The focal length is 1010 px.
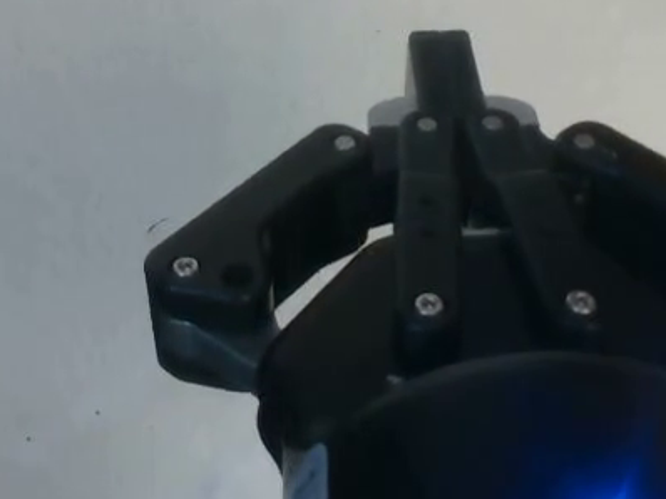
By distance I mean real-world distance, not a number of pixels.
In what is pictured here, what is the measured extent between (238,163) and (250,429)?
0.22 metres

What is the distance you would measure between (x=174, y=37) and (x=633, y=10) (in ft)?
0.72

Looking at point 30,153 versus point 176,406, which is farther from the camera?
point 176,406

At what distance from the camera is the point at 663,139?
1.729 ft

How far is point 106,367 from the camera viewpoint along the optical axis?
0.66m

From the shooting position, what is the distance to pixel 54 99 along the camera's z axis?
0.52 meters

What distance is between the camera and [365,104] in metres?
0.52

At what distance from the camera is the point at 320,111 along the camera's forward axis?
52.1 centimetres

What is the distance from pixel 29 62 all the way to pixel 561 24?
26.2cm

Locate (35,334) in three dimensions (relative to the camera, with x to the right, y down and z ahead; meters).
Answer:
(-0.187, 0.053, 0.638)

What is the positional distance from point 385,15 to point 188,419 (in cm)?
32.9

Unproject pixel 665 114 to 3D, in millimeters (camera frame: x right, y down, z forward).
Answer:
(167, -68, 517)

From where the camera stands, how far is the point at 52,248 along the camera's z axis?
23.22 inches

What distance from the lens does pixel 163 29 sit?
1.615 ft

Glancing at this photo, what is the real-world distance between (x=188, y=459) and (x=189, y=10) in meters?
0.35

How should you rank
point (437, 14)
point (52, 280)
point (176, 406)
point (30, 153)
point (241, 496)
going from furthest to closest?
1. point (241, 496)
2. point (176, 406)
3. point (52, 280)
4. point (30, 153)
5. point (437, 14)

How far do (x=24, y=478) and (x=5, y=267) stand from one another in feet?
0.68

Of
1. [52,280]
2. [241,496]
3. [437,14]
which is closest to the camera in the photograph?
[437,14]

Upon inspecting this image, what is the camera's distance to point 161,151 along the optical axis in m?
0.54

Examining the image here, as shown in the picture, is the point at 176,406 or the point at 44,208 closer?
the point at 44,208

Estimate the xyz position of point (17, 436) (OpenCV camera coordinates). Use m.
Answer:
(-0.218, 0.129, 0.706)

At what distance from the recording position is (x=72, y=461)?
72.2 centimetres
